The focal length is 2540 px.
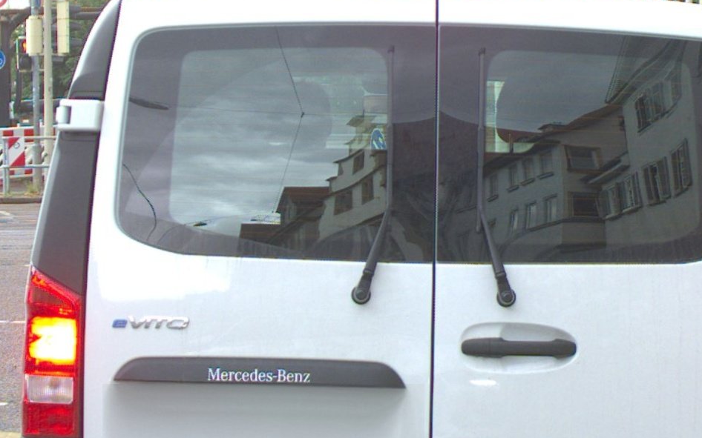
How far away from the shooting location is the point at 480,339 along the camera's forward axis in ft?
17.8

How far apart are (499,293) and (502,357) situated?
0.44ft

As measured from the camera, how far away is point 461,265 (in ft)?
17.9

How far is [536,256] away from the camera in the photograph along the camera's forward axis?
213 inches

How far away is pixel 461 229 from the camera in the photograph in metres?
5.47

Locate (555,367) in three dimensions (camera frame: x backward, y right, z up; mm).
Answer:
(-5418, 437, -315)

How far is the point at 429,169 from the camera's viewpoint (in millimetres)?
5427

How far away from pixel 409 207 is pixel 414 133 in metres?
0.18

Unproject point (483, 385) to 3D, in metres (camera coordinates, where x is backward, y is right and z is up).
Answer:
(-5.43, 0.28, -0.35)

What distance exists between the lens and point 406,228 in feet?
17.7

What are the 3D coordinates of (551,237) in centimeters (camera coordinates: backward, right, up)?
(-549, 43, -4)

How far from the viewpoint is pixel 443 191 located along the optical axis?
5.42 m

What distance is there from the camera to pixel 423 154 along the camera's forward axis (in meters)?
5.48

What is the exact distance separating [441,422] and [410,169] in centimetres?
55

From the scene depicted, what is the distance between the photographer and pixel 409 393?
5.42 metres

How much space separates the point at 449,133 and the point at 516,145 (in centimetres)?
15
